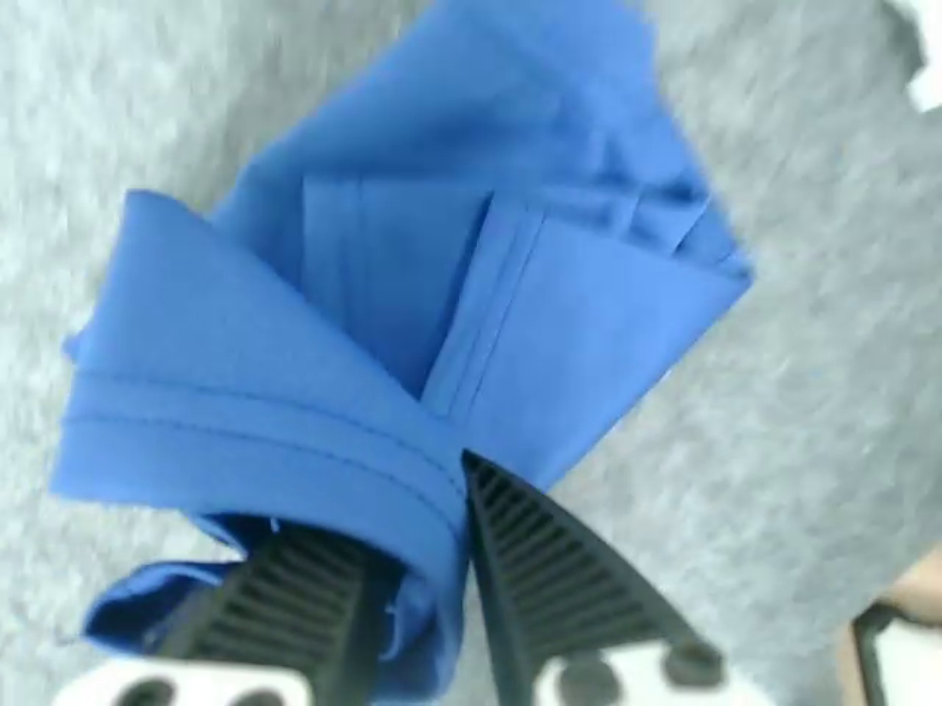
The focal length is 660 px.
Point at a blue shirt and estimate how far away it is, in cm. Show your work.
Position in the image: (486, 280)
Endpoints: (242, 173), (596, 439)
Size in pixels = √((596 − 242)² + (439 − 173)²) = 443 px
Real size ≈ 13.5 cm
Depth = focal length × real size ÷ size in pixels = 660 × 13.5 ÷ 443 = 20.1 cm
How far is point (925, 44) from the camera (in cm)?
18.8
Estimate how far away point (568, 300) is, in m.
0.197
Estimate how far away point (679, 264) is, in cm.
19.4
